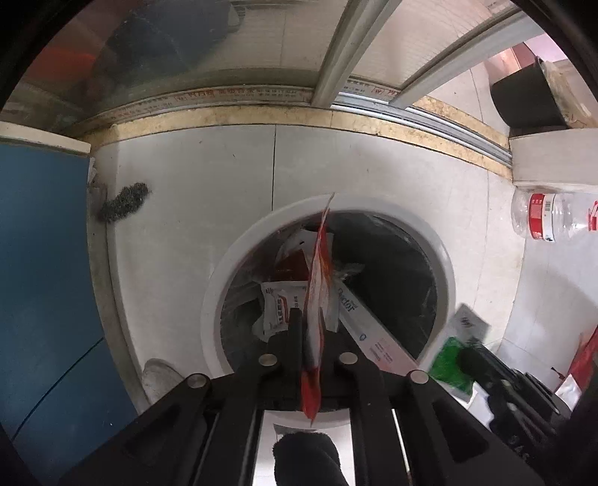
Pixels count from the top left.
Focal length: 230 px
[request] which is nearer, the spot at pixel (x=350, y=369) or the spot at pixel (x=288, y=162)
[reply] The spot at pixel (x=350, y=369).
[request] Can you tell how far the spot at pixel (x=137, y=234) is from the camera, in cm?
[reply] 42.0 centimetres.
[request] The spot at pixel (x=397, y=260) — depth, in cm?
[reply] 29.0 centimetres.
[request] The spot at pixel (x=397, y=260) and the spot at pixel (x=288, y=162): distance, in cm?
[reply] 28.2 centimetres.
